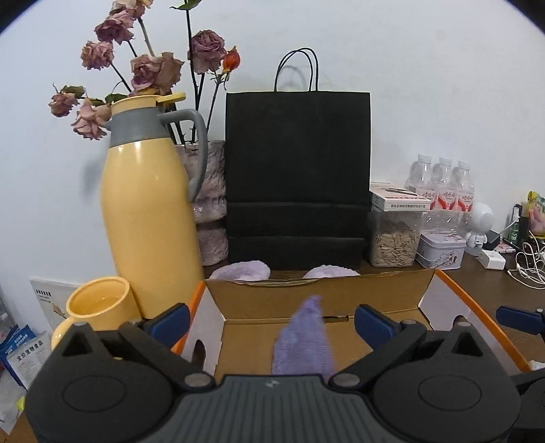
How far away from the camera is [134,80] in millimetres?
276

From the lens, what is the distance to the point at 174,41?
40.2 cm

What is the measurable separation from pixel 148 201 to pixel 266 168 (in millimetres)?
213

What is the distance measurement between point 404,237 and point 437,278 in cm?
15.1

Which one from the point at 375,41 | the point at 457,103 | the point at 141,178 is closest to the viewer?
the point at 141,178

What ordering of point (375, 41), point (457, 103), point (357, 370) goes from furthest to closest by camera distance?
1. point (457, 103)
2. point (375, 41)
3. point (357, 370)

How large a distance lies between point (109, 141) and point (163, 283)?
452 millimetres

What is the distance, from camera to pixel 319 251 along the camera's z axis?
464 millimetres

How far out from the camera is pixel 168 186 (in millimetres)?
298

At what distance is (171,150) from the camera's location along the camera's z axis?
30.3cm

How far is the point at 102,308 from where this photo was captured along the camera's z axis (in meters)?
0.28

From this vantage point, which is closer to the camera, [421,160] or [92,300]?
[92,300]

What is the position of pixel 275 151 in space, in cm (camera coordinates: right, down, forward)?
(0.3, -16.1, 41.0)

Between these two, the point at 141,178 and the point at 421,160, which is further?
the point at 421,160

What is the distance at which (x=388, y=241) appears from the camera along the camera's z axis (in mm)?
443

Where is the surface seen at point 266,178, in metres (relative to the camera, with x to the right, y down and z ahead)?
(-0.011, -0.118, 0.428)

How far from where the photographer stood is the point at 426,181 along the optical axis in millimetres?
478

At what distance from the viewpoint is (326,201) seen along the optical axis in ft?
1.42

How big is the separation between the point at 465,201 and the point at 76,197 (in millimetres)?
1036

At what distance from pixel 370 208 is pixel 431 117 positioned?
0.30 metres

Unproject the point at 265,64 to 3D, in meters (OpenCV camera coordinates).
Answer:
(-0.016, -0.382, 0.431)

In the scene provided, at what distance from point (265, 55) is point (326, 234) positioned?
1.306 ft

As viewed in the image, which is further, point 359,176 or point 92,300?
point 359,176
